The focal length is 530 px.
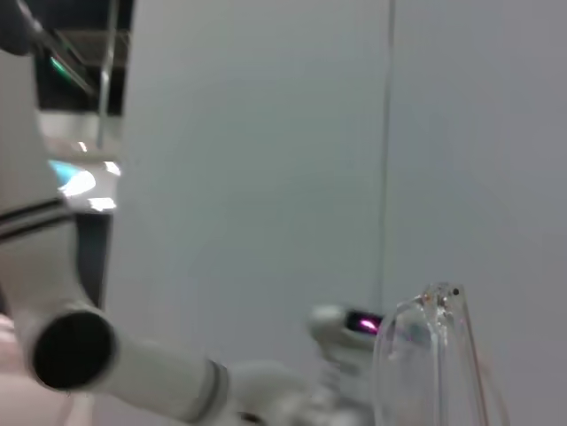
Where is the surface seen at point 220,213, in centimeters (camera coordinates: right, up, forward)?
(-10.7, 0.2, 82.9)

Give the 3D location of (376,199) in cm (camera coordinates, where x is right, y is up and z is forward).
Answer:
(13.5, 2.4, 83.0)

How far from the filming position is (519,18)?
2.922 feet

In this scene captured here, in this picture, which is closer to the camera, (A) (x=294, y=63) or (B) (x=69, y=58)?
(A) (x=294, y=63)

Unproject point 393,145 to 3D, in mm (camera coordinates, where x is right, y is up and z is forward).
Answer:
(165, 110, 851)

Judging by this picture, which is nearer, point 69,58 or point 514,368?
point 514,368

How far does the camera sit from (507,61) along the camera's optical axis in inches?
34.57

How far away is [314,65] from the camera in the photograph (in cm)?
87.9

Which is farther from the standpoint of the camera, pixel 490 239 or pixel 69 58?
pixel 69 58

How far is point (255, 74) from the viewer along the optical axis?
877mm

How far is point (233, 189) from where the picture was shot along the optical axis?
0.836 meters

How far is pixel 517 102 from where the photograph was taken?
2.833 ft

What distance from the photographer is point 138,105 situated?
2.844ft

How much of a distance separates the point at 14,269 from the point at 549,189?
0.742m

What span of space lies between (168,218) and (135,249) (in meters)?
0.068

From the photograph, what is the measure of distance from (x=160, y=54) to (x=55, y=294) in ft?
1.862

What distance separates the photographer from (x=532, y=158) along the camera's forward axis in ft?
2.761

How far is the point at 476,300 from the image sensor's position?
0.787 m

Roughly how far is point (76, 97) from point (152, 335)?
3.826 meters

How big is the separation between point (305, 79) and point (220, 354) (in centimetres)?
45.1

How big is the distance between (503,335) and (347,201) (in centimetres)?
29.6
